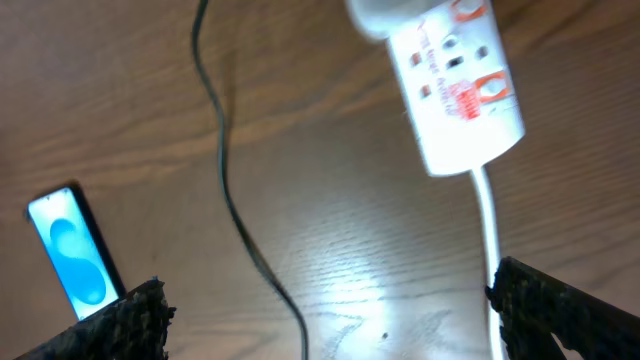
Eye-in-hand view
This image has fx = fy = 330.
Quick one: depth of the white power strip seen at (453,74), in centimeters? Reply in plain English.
21.0 cm.
